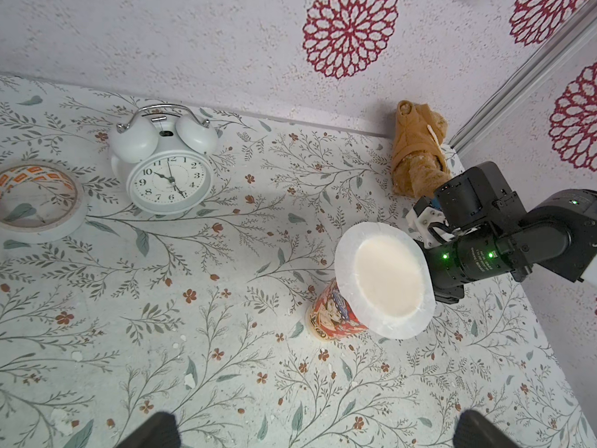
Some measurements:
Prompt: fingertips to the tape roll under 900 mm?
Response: Yes.

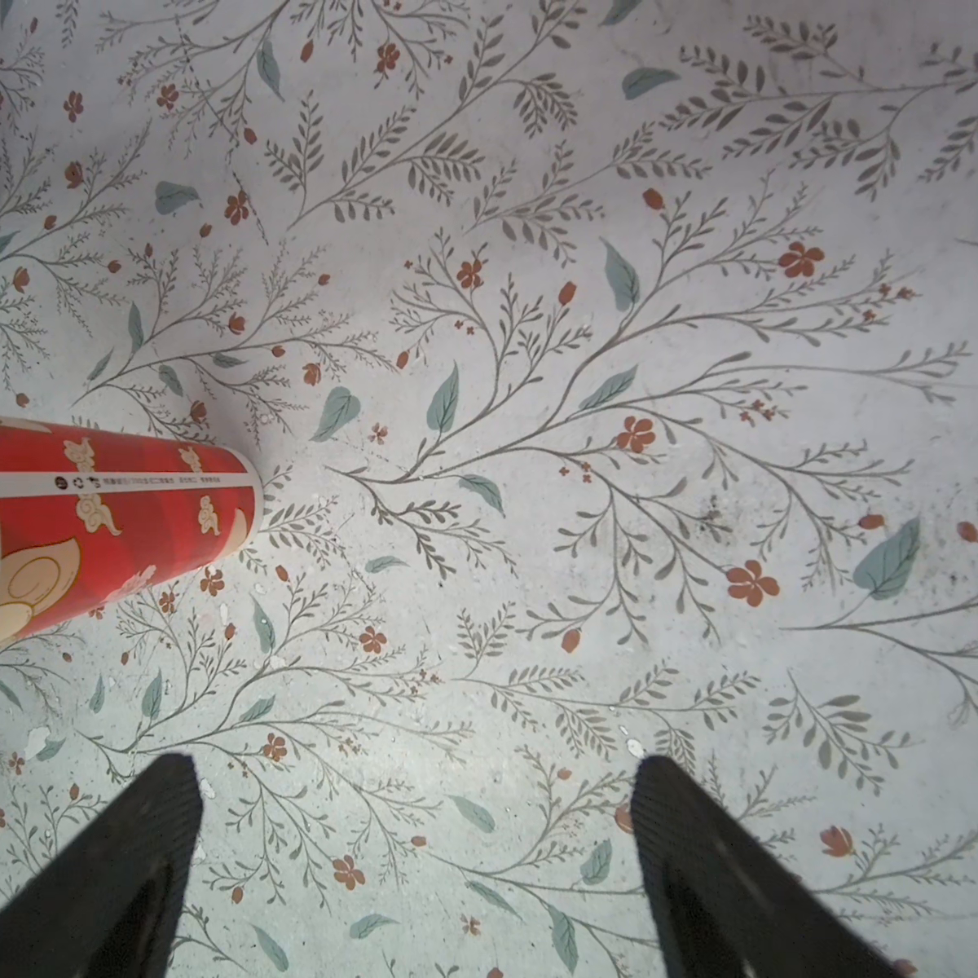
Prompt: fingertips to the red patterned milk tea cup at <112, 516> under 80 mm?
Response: No.

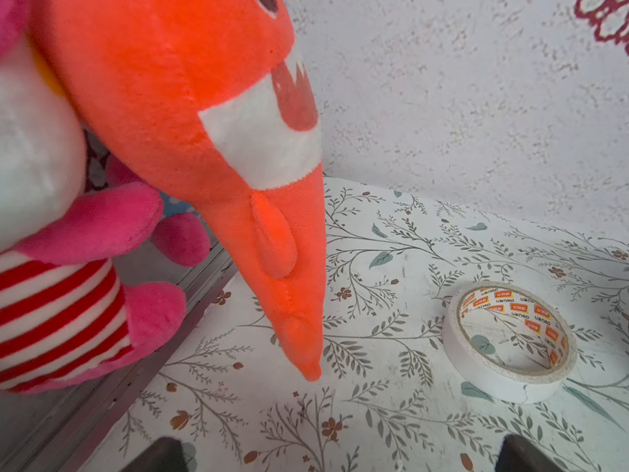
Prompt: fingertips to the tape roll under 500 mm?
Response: Yes.

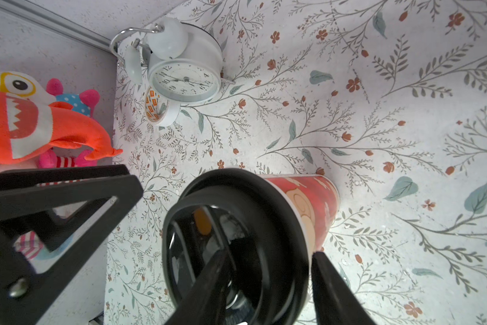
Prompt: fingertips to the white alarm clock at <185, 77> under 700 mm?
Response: Yes.

